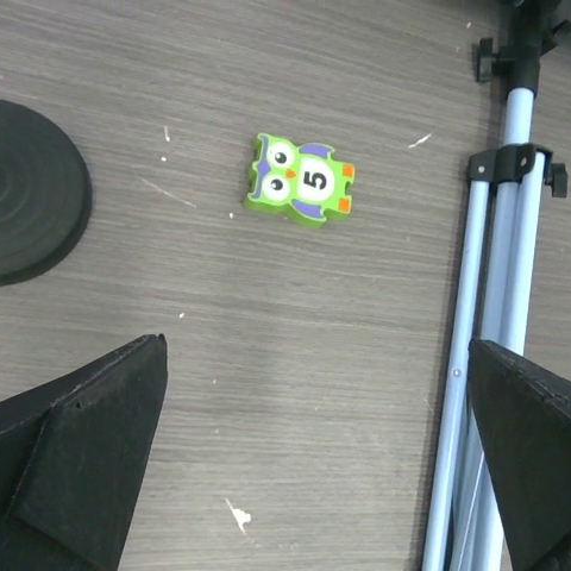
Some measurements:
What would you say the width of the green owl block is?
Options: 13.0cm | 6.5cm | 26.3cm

6.5cm

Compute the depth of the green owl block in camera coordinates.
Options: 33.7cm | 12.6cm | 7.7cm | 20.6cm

33.7cm

